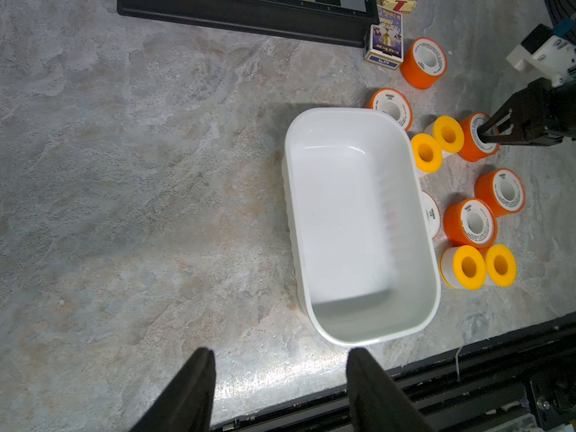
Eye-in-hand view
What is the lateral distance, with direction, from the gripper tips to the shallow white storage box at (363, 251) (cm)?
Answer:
11.0 centimeters to the right
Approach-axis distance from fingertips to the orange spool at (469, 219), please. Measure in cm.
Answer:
26.8 centimeters
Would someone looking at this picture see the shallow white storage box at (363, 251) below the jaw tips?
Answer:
No
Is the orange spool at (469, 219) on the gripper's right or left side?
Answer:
Right
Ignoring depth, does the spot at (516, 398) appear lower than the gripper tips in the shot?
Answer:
Yes
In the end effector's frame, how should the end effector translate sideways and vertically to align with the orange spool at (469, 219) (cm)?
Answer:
28.8 centimeters to the right, then 8.0 centimeters down
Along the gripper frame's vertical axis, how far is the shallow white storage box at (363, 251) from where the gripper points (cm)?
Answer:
9.5 centimeters down
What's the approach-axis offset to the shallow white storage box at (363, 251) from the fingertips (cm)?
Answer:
21.0 centimeters
